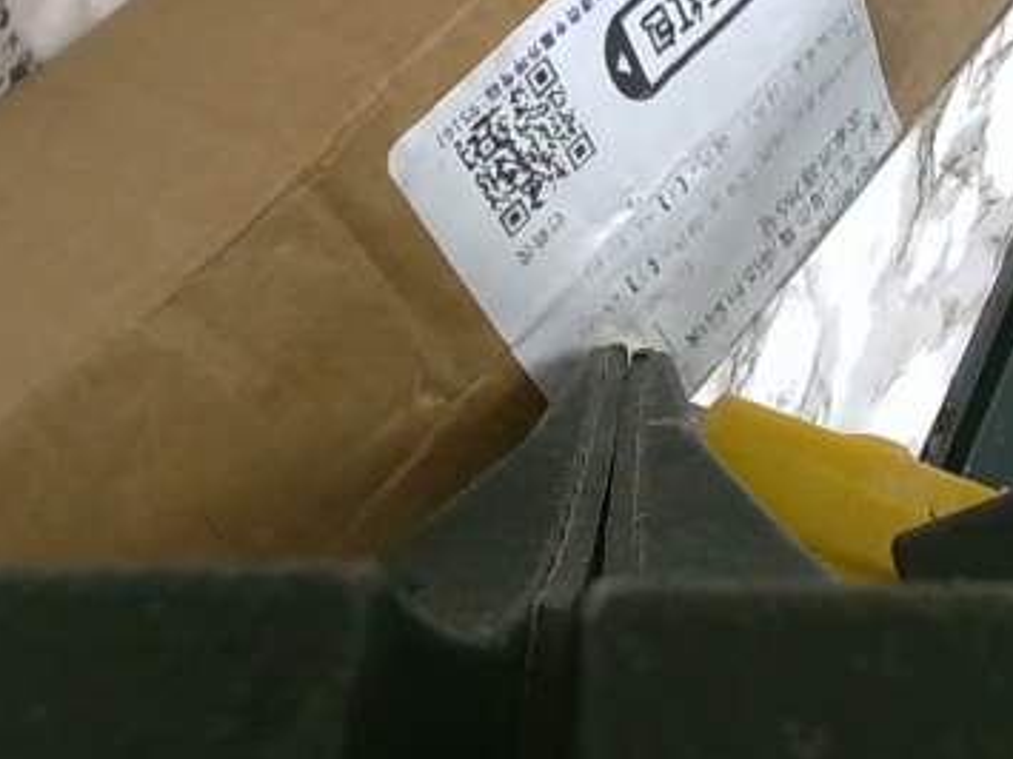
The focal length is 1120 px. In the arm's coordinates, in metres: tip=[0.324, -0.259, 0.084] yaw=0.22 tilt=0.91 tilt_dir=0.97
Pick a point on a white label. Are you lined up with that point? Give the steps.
White label: pixel (652, 149)
Spot straight below the gripper: (356, 249)
Offset right in the image ≈ 0.005 m
Offset up in the image ≈ 0.030 m
Image right, in the arm's axes = (cos(yaw), sin(yaw)) = (cos(0.22), sin(0.22)) = (0.976, 0.218)
Image up, in the arm's axes = (-sin(yaw), cos(yaw)) = (-0.218, 0.976)
Move = offset right · image right + offset up · image up = 0.005 · (0.976, 0.218) + 0.030 · (-0.218, 0.976) = (-0.002, 0.030) m
New position = tip + move = (0.324, -0.259) + (-0.002, 0.030) = (0.322, -0.229) m
Length of the move = √((-0.002)² + 0.030²) = 0.030 m
Lined up (within 0.02 m)? 0.030 ≥ 0.02, so no
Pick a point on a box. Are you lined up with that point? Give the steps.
Box: pixel (152, 321)
Spot straight below the gripper: (356, 249)
Offset right in the image ≈ -0.058 m
Offset up in the image ≈ 0.022 m (measured in the arm's xy plane; from this camera angle, the point appears below the landing spot)
Image right, in the arm's axes = (cos(yaw), sin(yaw)) = (cos(0.22), sin(0.22)) = (0.976, 0.218)
Image up, in the arm's axes = (-sin(yaw), cos(yaw)) = (-0.218, 0.976)
Move = offset right · image right + offset up · image up = -0.058 · (0.976, 0.218) + 0.022 · (-0.218, 0.976) = (-0.061, 0.009) m
New position = tip + move = (0.324, -0.259) + (-0.061, 0.009) = (0.263, -0.250) m
Length of the move = √((-0.061)² + 0.009²) = 0.062 m
Lined up (within 0.02 m)? 0.062 ≥ 0.02, so no
